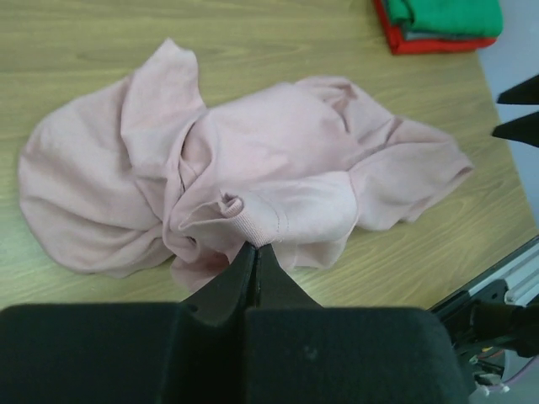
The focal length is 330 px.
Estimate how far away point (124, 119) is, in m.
0.295
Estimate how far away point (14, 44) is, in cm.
28.7
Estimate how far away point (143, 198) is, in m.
0.290
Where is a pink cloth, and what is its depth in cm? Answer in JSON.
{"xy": [137, 176], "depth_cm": 28.6}
